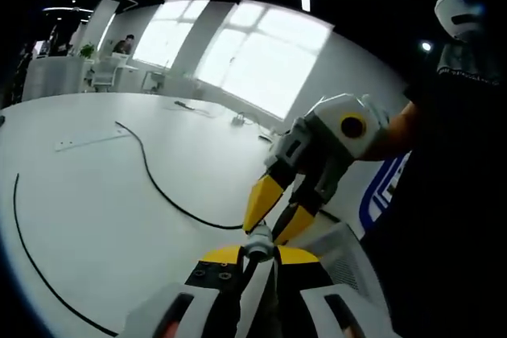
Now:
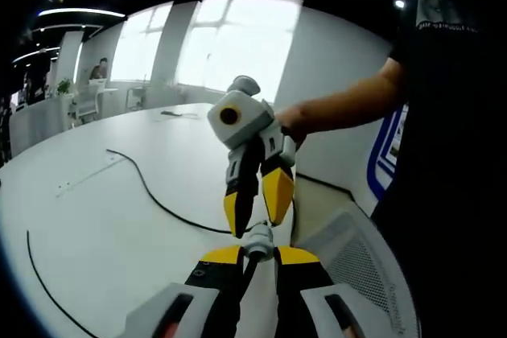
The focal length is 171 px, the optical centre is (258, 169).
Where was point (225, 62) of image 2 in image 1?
[247, 69]
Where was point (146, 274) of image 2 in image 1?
[129, 249]
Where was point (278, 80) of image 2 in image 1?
[293, 98]
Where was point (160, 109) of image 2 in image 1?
[174, 99]
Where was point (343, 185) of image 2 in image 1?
[334, 213]
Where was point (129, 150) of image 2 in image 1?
[137, 129]
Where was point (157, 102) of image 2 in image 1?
[172, 91]
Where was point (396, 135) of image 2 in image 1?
[396, 174]
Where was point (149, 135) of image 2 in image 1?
[159, 120]
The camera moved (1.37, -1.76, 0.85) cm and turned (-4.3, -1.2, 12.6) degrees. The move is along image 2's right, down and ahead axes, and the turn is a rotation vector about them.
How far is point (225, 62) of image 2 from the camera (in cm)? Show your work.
Same point in image 1: (247, 69)
Lens distortion: too large to triangulate
Estimated depth ~ 219.3 cm
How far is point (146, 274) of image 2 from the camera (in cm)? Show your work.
Same point in image 1: (129, 249)
Lens distortion: too large to triangulate
Estimated depth ~ 19.6 cm
